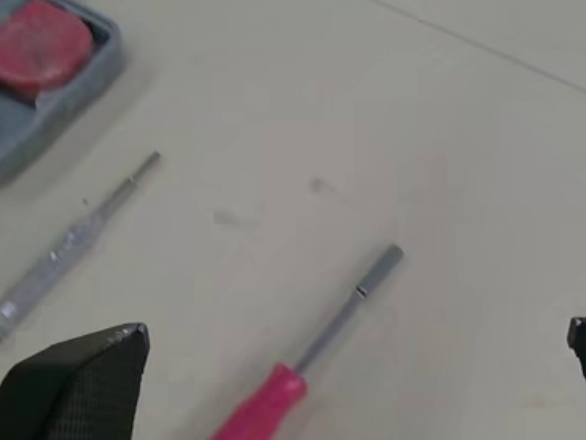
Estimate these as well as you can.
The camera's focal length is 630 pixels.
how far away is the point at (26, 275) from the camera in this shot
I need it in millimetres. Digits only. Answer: 302
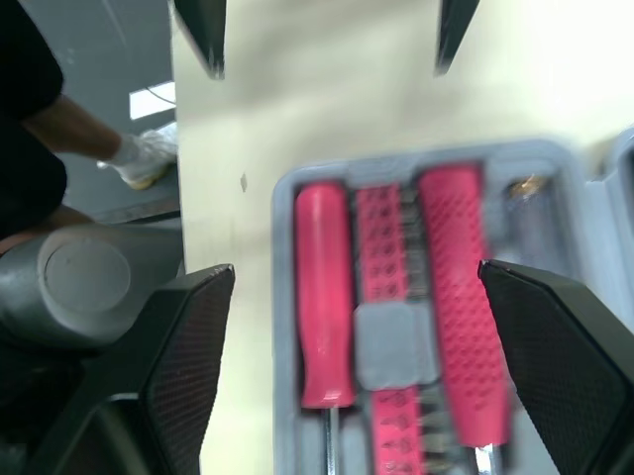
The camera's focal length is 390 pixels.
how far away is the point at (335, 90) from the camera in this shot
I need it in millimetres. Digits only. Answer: 188
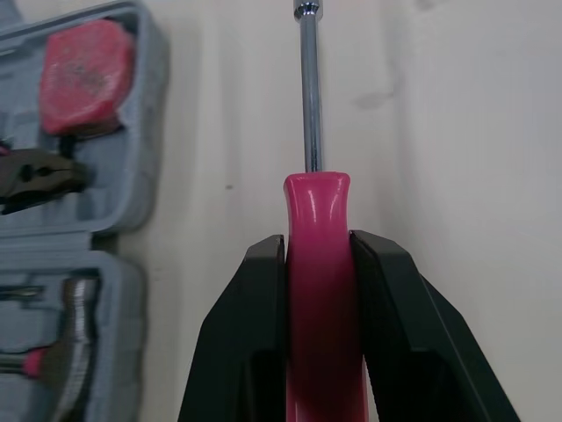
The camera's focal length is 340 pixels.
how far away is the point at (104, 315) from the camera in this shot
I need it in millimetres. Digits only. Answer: 140
